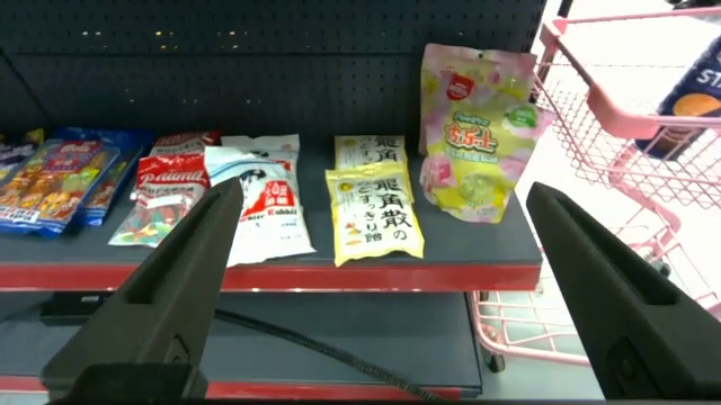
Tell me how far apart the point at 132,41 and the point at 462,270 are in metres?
0.624

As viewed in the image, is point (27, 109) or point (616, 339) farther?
point (27, 109)

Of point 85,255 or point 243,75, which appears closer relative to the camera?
point 85,255

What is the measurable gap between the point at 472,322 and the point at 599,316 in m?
0.807

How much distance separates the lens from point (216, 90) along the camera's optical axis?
64.6 cm

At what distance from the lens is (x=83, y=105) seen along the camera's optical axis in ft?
2.218

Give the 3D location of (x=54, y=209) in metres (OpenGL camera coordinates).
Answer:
(-0.451, 0.004, -0.551)

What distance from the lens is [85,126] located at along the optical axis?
0.706m

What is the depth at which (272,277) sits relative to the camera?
516 millimetres

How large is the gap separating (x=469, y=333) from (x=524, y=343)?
0.150 m

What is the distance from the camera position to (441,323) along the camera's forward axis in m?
0.858

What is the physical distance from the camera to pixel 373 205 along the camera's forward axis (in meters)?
0.559

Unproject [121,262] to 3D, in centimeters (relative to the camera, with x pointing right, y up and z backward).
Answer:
(-33.4, -7.1, -52.2)

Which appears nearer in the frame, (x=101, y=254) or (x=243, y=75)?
(x=101, y=254)

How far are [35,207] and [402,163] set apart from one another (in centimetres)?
56.7

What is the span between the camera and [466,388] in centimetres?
77.7

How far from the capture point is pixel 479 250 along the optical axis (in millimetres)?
536

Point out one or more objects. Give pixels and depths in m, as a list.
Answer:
- cart [610,113]: 0.418 m
